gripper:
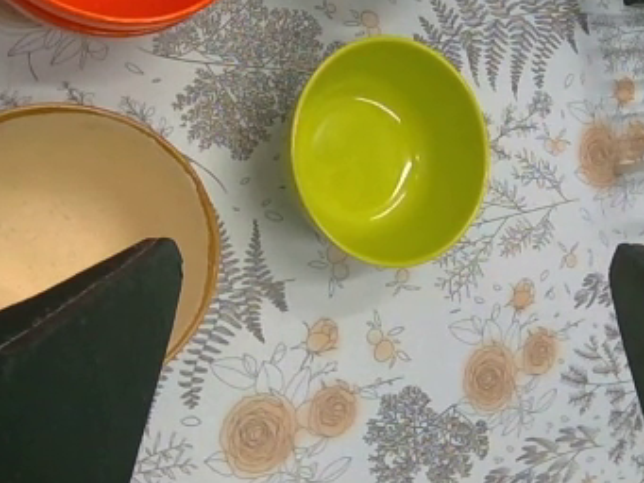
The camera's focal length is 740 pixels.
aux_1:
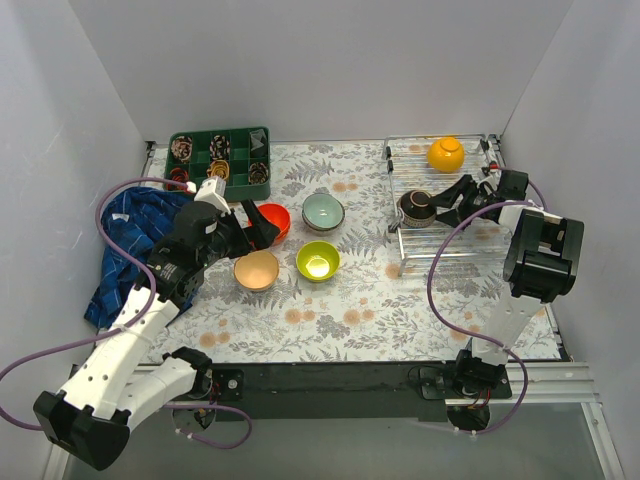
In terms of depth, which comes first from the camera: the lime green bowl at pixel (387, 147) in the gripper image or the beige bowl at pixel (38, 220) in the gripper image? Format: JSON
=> {"estimate": "beige bowl"}
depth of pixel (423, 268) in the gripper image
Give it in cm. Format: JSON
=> {"estimate_cm": 42.5}
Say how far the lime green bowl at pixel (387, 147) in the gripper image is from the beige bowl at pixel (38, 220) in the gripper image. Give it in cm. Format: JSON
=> {"estimate_cm": 17.9}
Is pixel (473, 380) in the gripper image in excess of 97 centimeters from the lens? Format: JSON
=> {"estimate": false}
